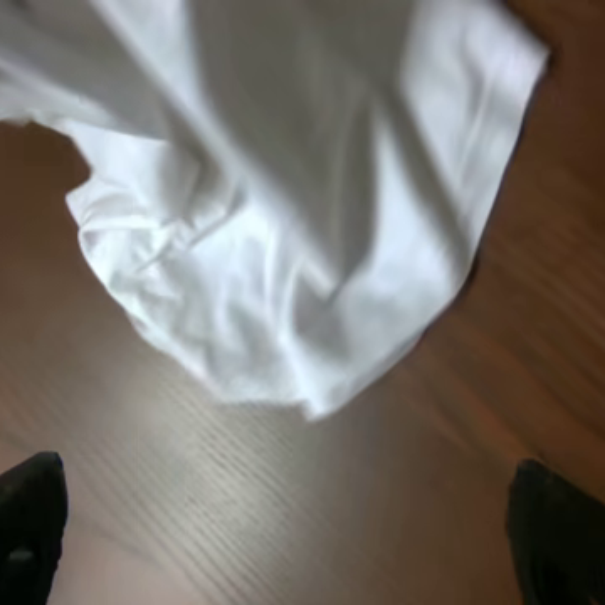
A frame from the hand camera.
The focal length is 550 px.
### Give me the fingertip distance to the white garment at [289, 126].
approx 217 millimetres

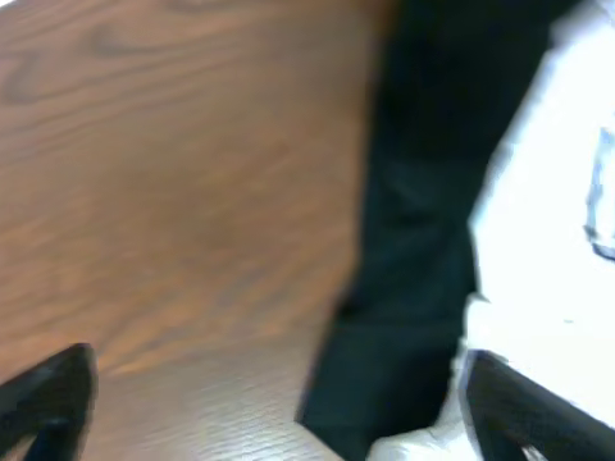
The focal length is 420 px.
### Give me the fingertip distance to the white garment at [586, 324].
approx 215 millimetres

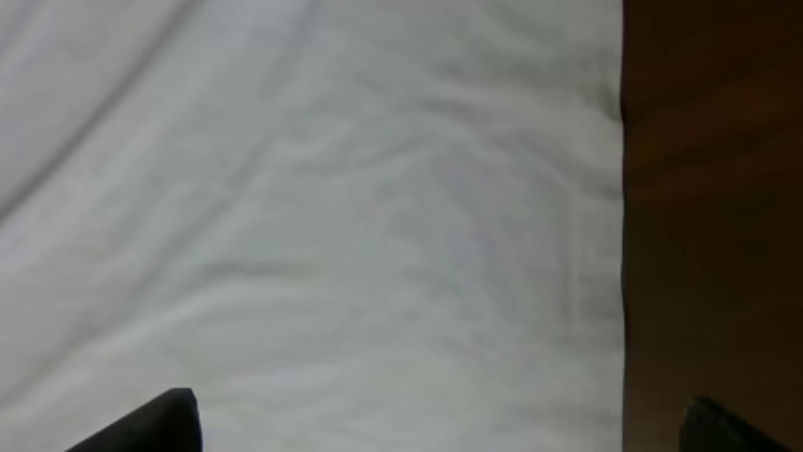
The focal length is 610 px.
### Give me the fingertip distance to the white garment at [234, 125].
approx 200 millimetres

